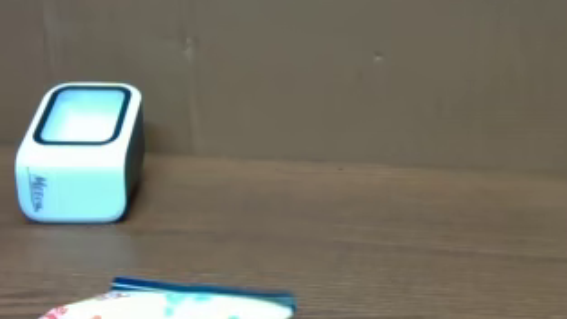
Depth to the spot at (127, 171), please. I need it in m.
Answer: 0.518
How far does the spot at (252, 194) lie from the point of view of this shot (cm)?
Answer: 57.1
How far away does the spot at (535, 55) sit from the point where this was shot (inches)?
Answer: 22.7
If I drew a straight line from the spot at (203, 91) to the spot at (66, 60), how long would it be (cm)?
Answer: 14.9
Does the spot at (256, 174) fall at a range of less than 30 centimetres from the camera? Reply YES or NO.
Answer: NO
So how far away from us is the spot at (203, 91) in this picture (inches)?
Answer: 25.1
